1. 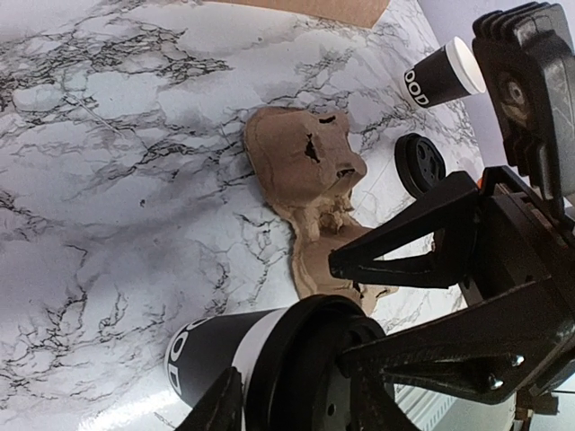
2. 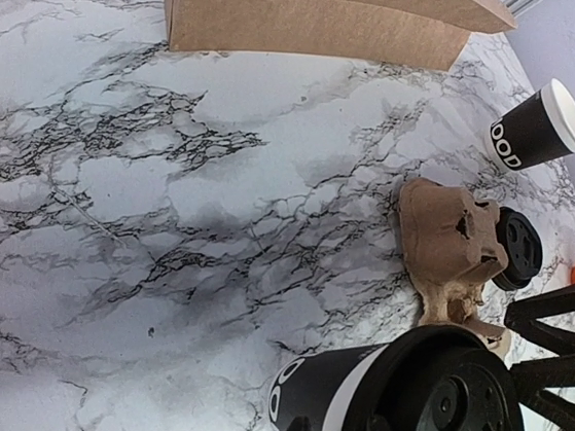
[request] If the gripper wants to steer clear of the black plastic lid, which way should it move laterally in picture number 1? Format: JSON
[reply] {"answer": "left"}
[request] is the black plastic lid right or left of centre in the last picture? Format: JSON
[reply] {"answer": "right"}
